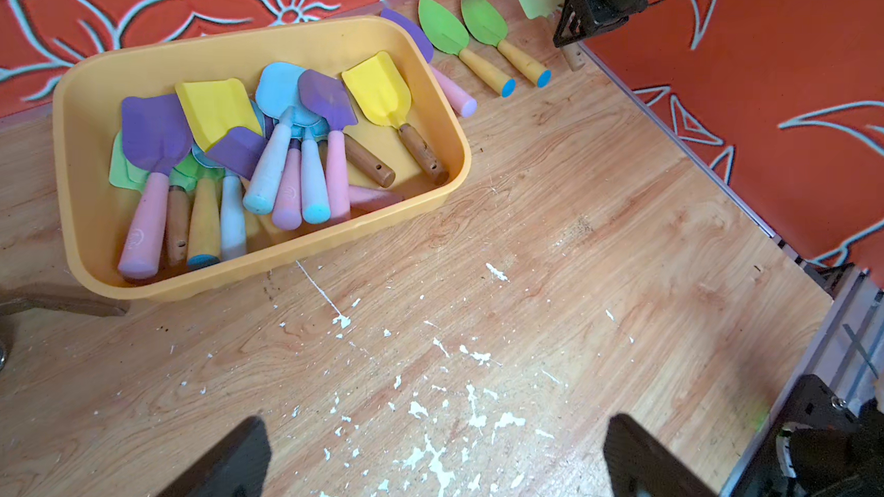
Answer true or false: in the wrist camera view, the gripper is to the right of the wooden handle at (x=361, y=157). true
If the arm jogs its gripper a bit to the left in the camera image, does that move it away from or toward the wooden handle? toward
